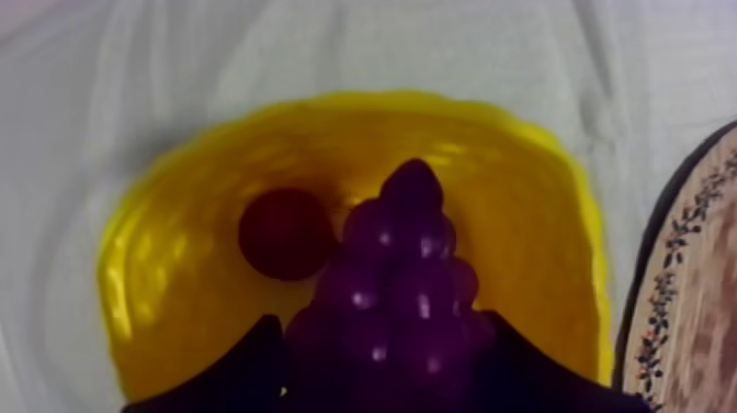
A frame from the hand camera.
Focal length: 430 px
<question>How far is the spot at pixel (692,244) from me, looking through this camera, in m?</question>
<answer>0.220</answer>
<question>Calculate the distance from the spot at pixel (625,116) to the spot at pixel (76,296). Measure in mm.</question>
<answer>418</answer>
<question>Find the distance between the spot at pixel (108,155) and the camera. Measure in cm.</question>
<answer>26.9</answer>
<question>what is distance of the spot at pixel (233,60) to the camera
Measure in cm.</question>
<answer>26.3</answer>
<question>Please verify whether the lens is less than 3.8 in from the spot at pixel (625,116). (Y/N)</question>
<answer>N</answer>
